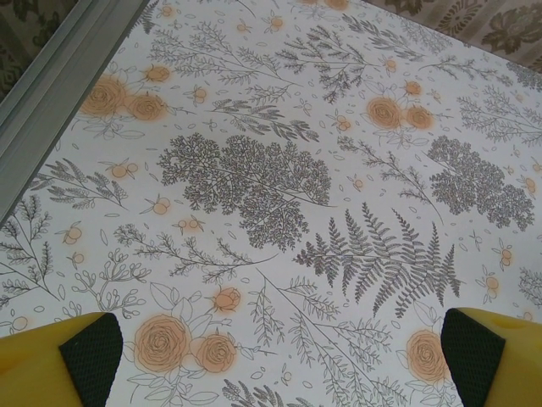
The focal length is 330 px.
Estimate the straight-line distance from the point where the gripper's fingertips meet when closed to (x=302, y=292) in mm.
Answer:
186

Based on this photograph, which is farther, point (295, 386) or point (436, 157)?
point (436, 157)

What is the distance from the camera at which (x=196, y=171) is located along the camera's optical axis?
292mm

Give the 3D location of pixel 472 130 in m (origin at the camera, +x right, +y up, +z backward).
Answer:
(0.226, 0.084, -0.371)

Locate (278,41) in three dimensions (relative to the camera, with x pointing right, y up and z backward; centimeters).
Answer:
(0.5, 17.9, -36.1)

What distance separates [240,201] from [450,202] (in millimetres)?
213

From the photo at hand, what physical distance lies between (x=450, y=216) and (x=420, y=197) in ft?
0.119

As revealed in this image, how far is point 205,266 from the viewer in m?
0.266

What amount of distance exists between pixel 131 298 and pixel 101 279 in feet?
0.091

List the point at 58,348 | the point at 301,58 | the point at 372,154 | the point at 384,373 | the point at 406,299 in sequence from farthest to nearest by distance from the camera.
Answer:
the point at 301,58
the point at 372,154
the point at 406,299
the point at 384,373
the point at 58,348

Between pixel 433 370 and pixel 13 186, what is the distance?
0.373m

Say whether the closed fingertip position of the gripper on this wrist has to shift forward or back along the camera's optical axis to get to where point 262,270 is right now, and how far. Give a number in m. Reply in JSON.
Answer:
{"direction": "forward", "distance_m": 0.180}

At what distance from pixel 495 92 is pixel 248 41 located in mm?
304

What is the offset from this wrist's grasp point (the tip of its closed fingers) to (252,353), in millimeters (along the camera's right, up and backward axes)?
(-18, -80, -158)

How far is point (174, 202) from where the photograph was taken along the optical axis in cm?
27.9

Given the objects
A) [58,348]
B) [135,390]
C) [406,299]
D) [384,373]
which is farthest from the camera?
[406,299]

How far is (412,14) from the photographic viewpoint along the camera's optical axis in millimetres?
427

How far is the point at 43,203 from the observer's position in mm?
259

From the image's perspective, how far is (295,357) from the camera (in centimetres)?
25.6

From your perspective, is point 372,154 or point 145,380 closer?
point 145,380

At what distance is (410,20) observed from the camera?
43.3 centimetres

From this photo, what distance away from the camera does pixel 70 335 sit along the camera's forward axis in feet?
0.248

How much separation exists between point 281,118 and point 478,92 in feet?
0.823

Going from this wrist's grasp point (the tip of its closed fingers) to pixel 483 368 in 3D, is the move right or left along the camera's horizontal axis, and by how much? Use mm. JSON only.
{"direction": "right", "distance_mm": 47}

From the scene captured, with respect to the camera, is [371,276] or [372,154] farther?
[372,154]

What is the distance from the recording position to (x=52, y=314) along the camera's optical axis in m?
0.235

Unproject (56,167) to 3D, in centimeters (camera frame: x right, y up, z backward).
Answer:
(-18.0, 3.0, -27.0)
